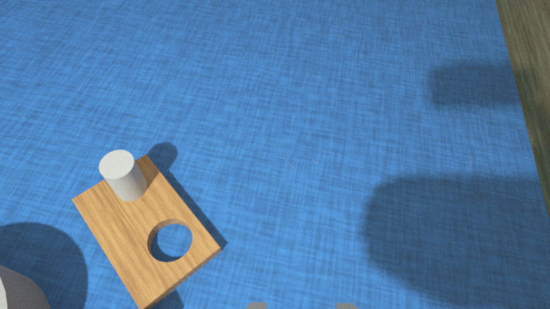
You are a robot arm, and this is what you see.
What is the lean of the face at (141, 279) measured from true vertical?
~90°
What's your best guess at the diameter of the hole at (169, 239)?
~3.1 cm
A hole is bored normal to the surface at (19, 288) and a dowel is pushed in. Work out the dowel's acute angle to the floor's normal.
~90°
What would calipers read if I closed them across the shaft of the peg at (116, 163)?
~2.3 cm
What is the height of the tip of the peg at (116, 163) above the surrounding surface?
~3.5 cm
